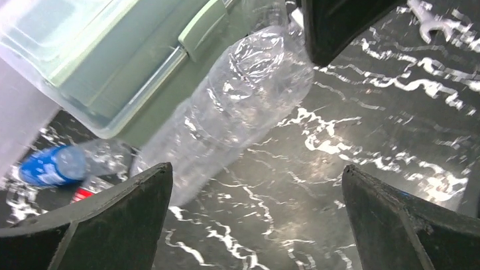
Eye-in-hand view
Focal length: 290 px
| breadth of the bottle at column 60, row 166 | 2 in |
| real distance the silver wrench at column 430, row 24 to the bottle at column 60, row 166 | 25 in |
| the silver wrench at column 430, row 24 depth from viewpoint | 18 in |
